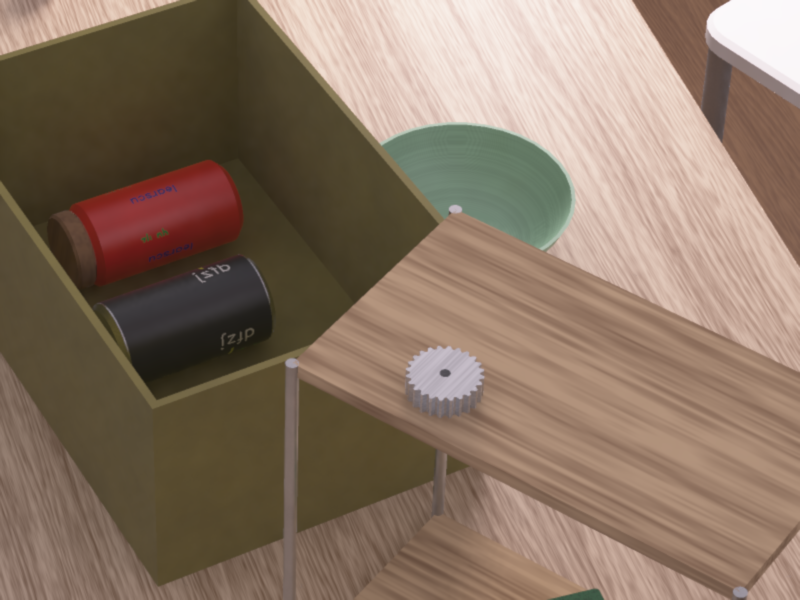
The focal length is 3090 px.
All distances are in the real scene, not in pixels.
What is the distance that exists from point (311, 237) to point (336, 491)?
0.278 m

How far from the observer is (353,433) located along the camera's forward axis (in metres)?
2.106

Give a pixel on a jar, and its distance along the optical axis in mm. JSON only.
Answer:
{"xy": [146, 225], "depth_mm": 2284}

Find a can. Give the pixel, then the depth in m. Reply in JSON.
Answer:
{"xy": [191, 317], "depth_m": 2.212}

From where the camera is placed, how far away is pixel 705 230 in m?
2.392

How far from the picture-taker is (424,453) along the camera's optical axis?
2160mm

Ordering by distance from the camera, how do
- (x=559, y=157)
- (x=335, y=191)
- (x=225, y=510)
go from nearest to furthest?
(x=225, y=510) < (x=335, y=191) < (x=559, y=157)

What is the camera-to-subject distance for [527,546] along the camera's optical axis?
2.141 meters

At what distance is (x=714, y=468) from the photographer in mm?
1799

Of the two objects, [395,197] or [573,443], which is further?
[395,197]

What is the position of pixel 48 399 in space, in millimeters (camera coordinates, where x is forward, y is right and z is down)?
(2194, -249, 71)

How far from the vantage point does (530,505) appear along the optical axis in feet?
7.119

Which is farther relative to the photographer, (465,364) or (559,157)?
(559,157)

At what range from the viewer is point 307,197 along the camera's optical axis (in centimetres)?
232.9

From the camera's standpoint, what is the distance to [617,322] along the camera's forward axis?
1.888 meters

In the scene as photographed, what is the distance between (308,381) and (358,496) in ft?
1.026

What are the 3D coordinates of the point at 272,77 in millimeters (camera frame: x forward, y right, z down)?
(2315, -95, -167)

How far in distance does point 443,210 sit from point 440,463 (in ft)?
1.099

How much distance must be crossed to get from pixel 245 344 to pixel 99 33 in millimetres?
255
